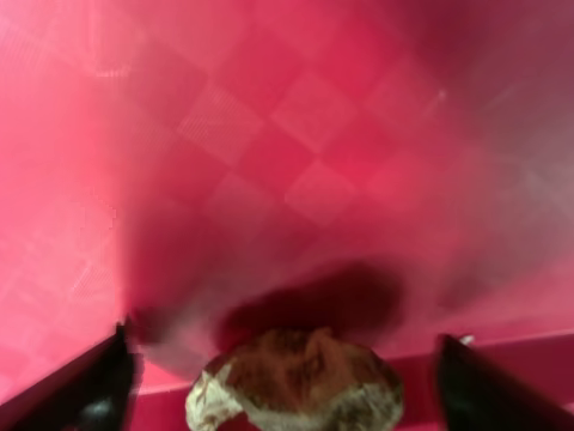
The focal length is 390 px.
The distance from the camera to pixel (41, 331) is 97 mm.
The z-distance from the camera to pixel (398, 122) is 75 mm.
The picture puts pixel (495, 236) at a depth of 92 mm.
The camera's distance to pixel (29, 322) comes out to 95 mm.
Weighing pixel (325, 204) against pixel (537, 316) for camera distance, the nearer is pixel (325, 204).
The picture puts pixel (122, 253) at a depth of 86 mm.
